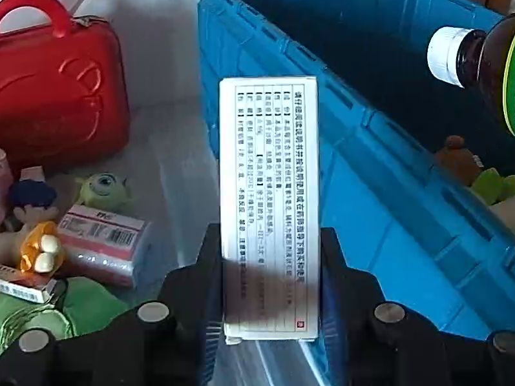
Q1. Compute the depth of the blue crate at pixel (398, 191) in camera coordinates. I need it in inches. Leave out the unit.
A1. 7.8

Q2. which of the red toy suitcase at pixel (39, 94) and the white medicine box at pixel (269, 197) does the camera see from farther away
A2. red toy suitcase

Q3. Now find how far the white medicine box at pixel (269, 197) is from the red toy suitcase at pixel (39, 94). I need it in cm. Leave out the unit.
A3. 50.4

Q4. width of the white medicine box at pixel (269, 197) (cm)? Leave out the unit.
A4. 2.6

